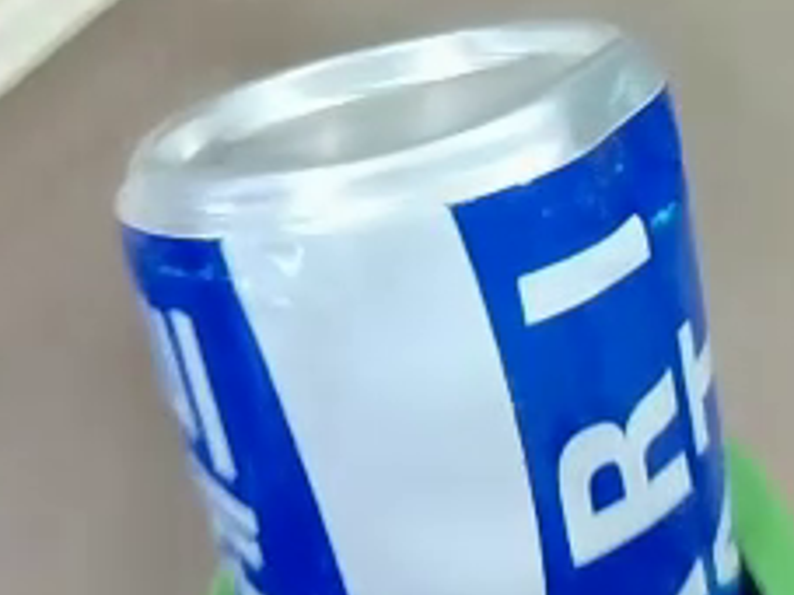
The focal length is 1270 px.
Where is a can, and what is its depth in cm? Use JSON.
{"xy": [414, 264], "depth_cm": 9.4}
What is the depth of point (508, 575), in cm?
9.9
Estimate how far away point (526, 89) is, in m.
0.10
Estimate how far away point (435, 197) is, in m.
0.09
